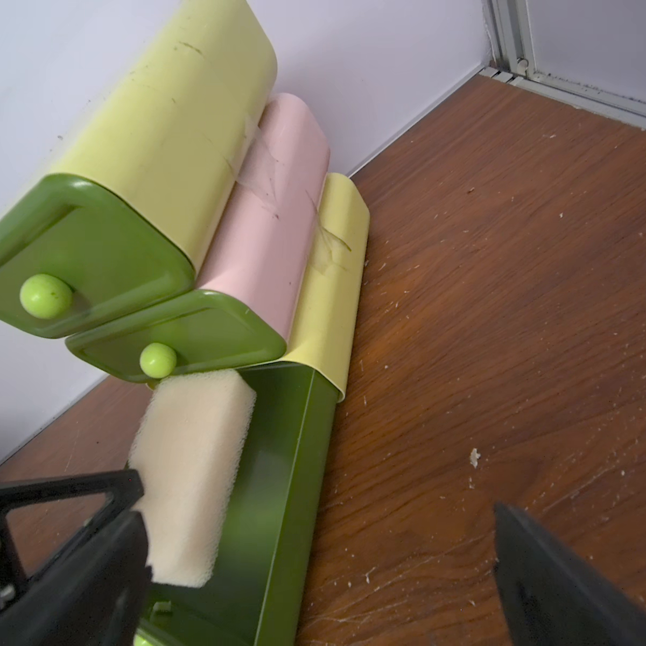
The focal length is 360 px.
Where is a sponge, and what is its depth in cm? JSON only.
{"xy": [185, 451], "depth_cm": 24.1}
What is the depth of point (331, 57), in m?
0.424
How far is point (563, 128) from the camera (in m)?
0.327
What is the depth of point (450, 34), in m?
0.440
